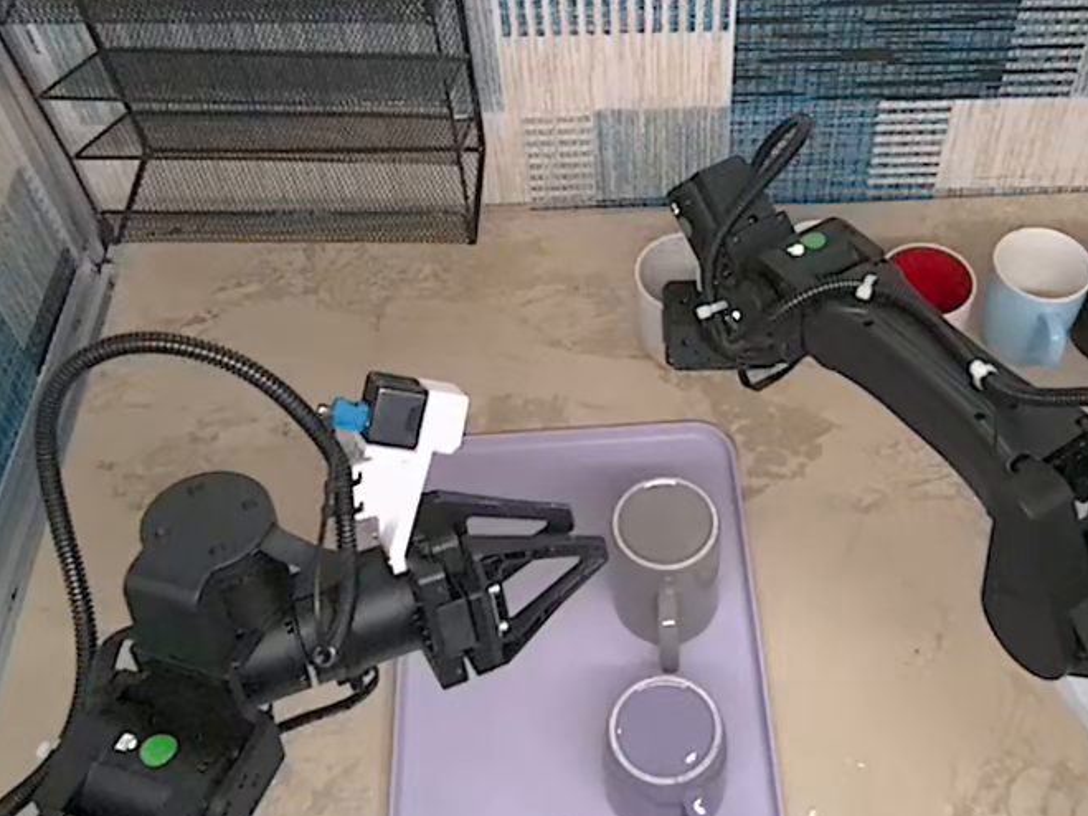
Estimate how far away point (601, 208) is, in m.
1.264
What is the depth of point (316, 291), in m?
1.181
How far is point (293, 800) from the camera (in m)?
0.879
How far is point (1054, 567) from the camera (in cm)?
63.7
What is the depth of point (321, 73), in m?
1.143
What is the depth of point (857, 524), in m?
1.015
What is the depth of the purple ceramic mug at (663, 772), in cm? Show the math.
Endpoints: (601, 772), (725, 772)
Physical size: about 7.9 cm
Size in pixels = 725 - 601 = 124 px
Focal length: about 1250 px
Distance from the camera = focal length * physical size / size in pixels = 1250 * 7.9 / 124 = 79.6 cm
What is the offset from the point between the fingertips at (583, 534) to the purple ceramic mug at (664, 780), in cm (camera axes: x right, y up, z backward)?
4.5, -17.5, -12.0
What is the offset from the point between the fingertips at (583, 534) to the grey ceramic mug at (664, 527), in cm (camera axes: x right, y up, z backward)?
4.7, -2.8, -20.7
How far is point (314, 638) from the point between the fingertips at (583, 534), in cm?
15.1
